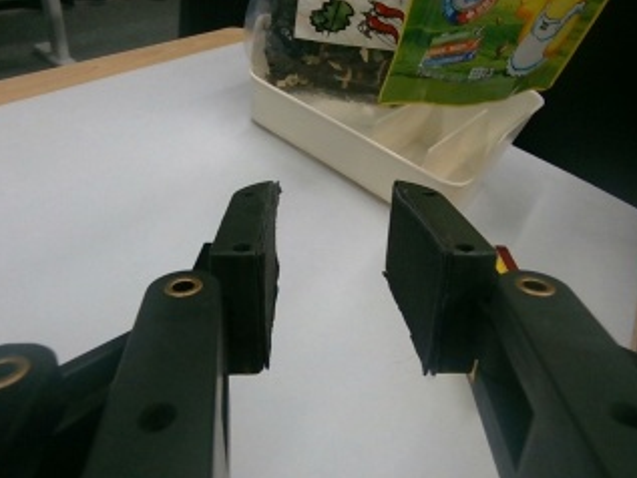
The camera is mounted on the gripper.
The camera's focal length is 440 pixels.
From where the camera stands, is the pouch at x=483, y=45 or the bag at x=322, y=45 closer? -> pouch
